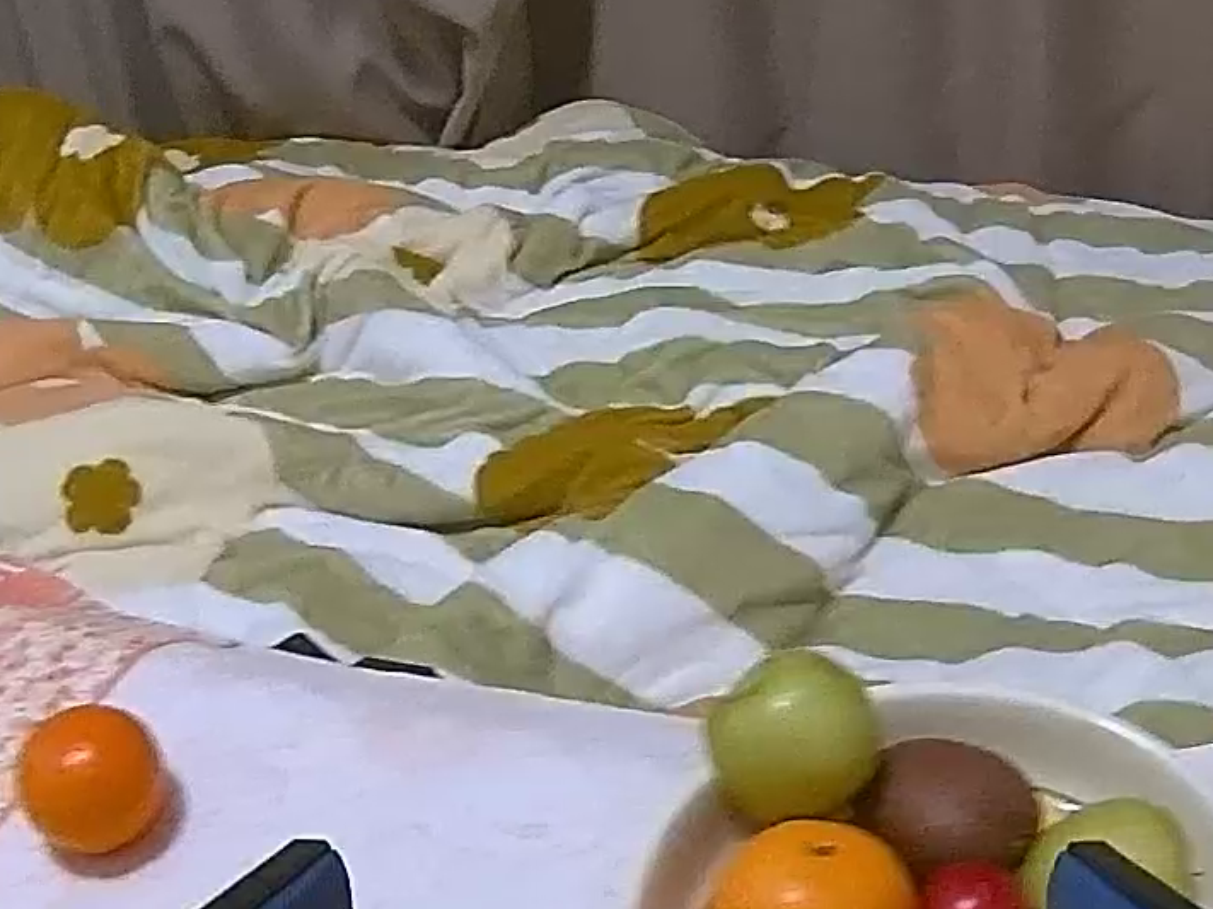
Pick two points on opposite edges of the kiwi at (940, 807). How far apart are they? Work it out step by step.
Actual size ≈ 5.5 cm
Edges: (858, 807), (1038, 807)
Size in the image = 1038 - 858 = 180 px
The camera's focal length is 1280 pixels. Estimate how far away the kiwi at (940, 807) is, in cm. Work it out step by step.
Distance = focal length · actual size / size in the image = 1280 · 5.5 / 180 = 39.1 cm
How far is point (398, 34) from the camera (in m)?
1.418
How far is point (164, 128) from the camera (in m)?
1.543
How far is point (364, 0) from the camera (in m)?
1.393
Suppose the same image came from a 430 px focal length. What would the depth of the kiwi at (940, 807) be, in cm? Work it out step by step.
Distance = focal length · actual size / size in the image = 430 · 5.5 / 180 = 13.1 cm
